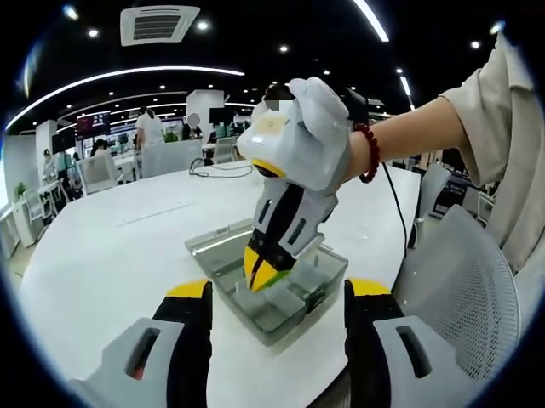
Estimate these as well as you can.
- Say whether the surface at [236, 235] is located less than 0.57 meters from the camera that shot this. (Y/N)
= Y.
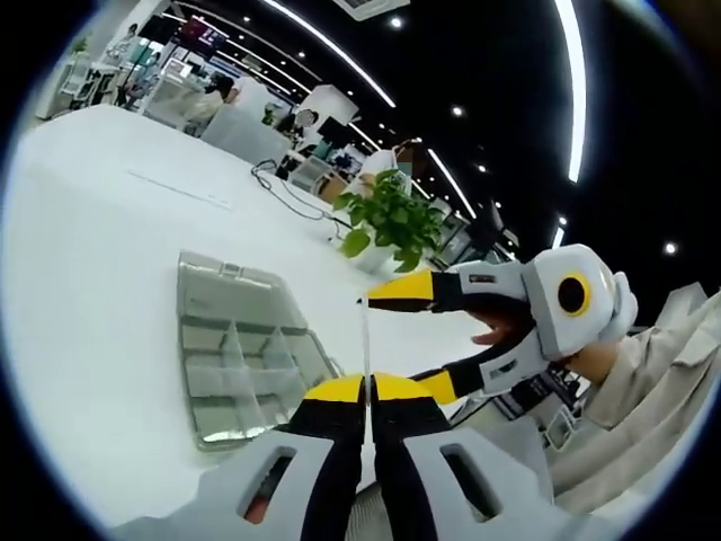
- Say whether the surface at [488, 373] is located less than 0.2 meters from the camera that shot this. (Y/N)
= Y.
